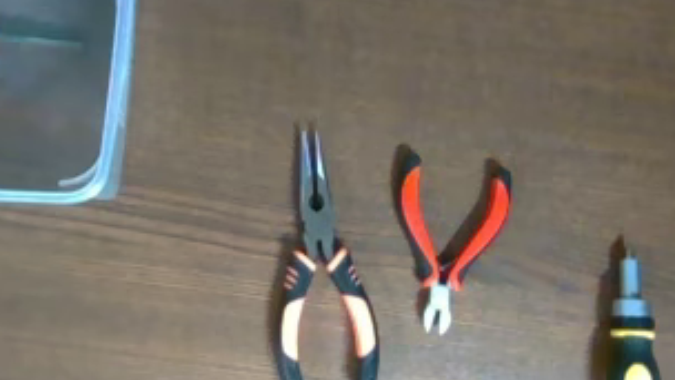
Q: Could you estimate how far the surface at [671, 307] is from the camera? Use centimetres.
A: approx. 48.4 centimetres
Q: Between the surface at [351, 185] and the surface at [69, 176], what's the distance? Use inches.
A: approx. 7.0 inches
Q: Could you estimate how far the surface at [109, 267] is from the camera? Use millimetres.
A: approx. 437 millimetres
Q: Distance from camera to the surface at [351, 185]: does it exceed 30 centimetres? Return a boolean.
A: true
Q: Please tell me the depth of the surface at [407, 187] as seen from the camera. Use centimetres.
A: approx. 46.0 centimetres
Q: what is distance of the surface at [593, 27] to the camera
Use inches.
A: approx. 19.8 inches
